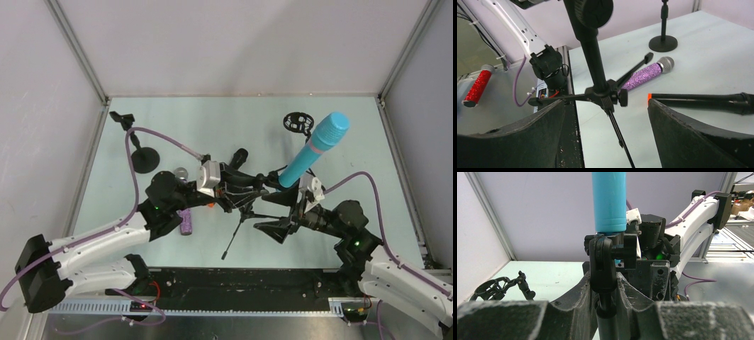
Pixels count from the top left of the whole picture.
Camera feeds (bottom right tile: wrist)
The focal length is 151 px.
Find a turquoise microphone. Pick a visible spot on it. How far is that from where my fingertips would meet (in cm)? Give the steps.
Where the fingertips would meet: at (604, 275), depth ≈ 14.9 cm
Turquoise microphone: at (609, 202), depth ≈ 12.9 cm
Ahead = object depth − fingertip depth = 12.9 − 14.9 = -2.0 cm
Right of the fingertips ≈ 0.4 cm
Down from the fingertips ≈ -6.5 cm
Distance = √(ahead² + right² + down²) = √((-2.0)² + 0.4² + (-6.5)²) = 6.8 cm
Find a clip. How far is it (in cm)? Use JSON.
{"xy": [604, 259], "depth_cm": 10.5}
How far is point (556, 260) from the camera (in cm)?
86.6
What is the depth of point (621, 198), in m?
0.132
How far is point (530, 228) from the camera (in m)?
0.771
